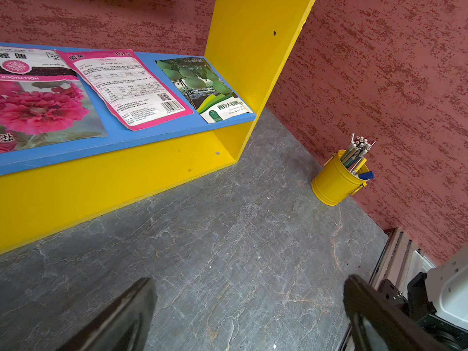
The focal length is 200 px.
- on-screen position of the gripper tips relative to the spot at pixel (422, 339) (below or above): above
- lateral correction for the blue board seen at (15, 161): left
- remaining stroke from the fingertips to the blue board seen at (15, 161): 106 mm
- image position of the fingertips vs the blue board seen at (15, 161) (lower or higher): lower
